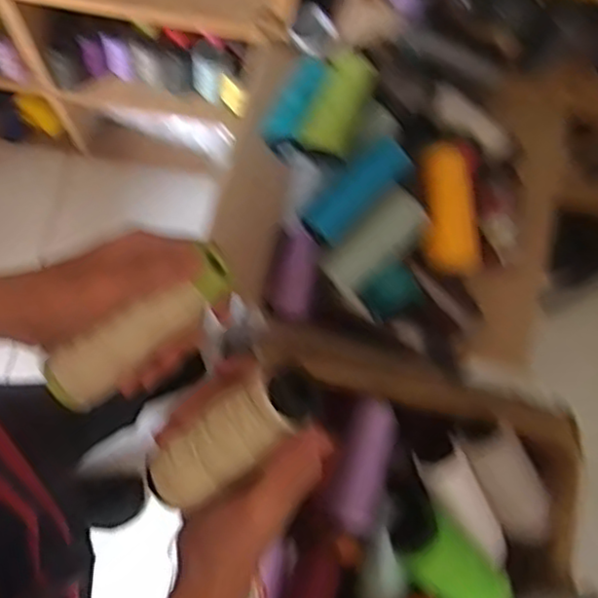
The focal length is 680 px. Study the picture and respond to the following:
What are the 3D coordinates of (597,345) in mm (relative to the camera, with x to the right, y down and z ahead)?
(586, 82, 1496)

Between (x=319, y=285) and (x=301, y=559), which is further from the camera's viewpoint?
(x=319, y=285)

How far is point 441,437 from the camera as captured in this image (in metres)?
0.633

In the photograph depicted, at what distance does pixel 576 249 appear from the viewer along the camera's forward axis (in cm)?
137.1

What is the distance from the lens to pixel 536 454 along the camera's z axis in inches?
25.21

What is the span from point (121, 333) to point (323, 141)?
378 mm

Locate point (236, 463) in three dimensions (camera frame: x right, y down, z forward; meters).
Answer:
(-0.034, 0.082, 0.361)

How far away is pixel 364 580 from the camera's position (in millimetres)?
614

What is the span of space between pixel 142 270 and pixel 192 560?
0.513 feet

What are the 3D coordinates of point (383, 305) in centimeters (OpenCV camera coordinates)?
(7.5, 0.3, 66.0)

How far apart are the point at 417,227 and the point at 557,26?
0.290 m

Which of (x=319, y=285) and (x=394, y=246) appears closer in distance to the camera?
(x=394, y=246)

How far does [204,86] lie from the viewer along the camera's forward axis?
39.41 inches

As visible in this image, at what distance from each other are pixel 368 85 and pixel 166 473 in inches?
17.37

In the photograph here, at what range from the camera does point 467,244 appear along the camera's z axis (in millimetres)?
656

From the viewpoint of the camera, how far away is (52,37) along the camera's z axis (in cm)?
88.9

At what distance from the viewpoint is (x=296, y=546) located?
0.616m

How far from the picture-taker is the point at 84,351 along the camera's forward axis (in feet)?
1.205

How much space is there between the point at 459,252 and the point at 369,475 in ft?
0.702

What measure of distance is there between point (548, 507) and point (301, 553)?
0.214m
